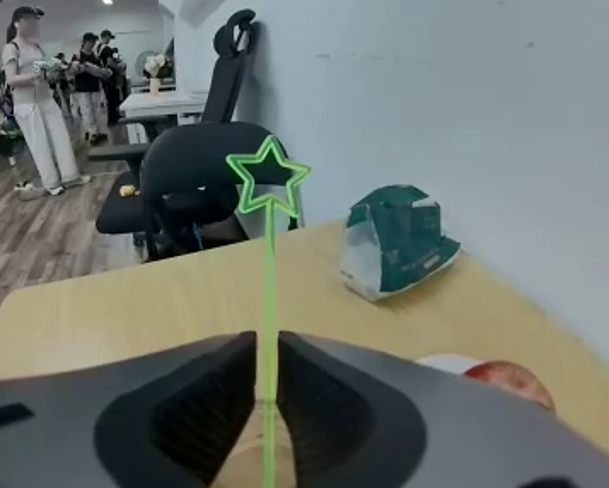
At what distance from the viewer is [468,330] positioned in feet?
0.870

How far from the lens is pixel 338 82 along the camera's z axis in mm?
531

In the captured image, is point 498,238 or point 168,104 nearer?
point 498,238

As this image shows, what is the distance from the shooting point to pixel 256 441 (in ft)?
0.520

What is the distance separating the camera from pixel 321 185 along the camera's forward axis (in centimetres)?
70.4

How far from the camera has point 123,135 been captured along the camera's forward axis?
332.1cm

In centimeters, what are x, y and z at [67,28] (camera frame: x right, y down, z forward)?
(-457.2, -415.5, 267.0)

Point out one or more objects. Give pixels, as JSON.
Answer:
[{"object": "star stick", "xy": [268, 282]}]

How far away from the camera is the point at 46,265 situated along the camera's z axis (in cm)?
110.3

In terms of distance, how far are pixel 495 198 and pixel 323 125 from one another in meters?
0.447

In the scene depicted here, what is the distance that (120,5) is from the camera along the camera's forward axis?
3022mm

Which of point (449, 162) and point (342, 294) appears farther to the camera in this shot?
point (449, 162)

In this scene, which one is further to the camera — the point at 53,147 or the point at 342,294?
the point at 53,147

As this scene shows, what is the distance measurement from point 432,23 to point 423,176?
25.3cm

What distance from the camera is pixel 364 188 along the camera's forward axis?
1.828ft

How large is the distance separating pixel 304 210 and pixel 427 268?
1.871 feet

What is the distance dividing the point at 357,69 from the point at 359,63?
0.037 feet

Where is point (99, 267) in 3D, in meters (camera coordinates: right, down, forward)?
(-1.147, 0.166, 1.199)
